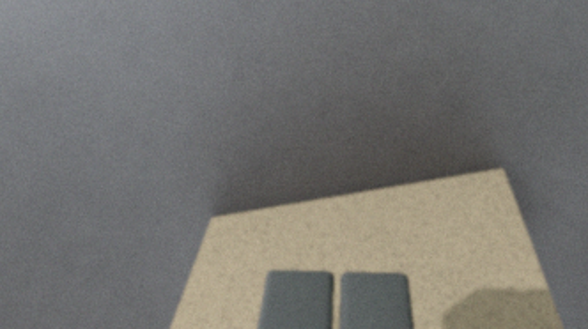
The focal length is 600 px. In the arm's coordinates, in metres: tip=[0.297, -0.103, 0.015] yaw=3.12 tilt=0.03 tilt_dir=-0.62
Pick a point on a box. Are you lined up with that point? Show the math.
Box: at (415, 232)
Spot straight below the gripper: (349, 90)
Offset right in the picture ≈ 0.019 m
Offset up in the picture ≈ -0.031 m
Picture right, in the arm's axes = (cos(yaw), sin(yaw)) = (cos(3.12), sin(3.12)) = (-1.000, 0.022)
Picture up, in the arm's axes = (-sin(yaw), cos(yaw)) = (-0.022, -1.000)
Move = offset right × picture right + offset up × picture up = 0.019 × (-1.000, 0.022) + (-0.031) × (-0.022, -1.000) = (-0.018, 0.031) m
Target = tip + move = (0.297, -0.103) + (-0.018, 0.031) = (0.279, -0.072) m
Distance to move = √((-0.018)² + 0.031²) = 0.036 m
Lined up (within 0.02 m)? 0.036 ≥ 0.02, so no
